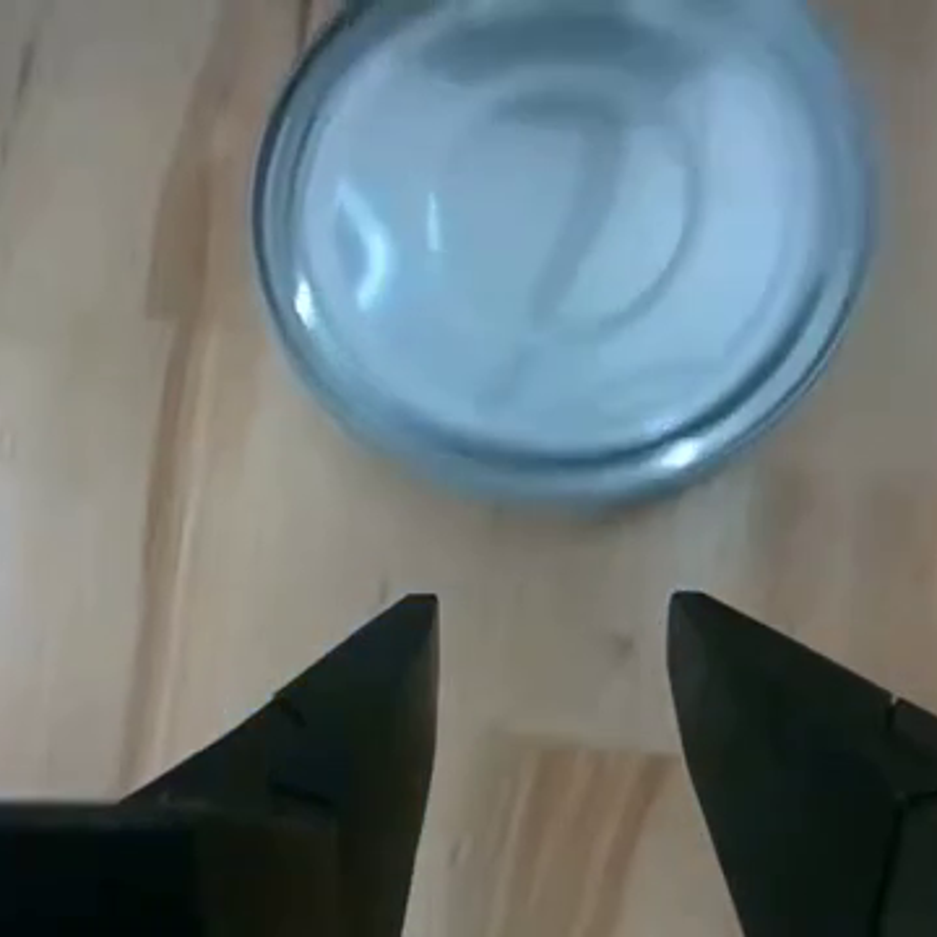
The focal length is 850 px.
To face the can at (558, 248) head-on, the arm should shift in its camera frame up.
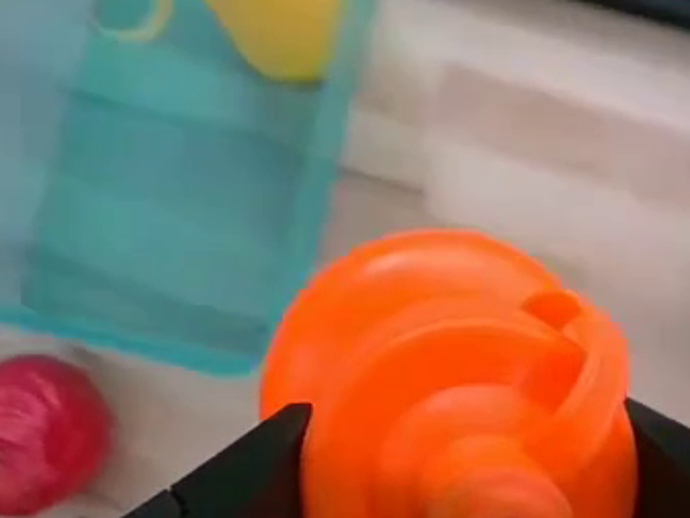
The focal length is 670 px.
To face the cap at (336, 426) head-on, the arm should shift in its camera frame up.
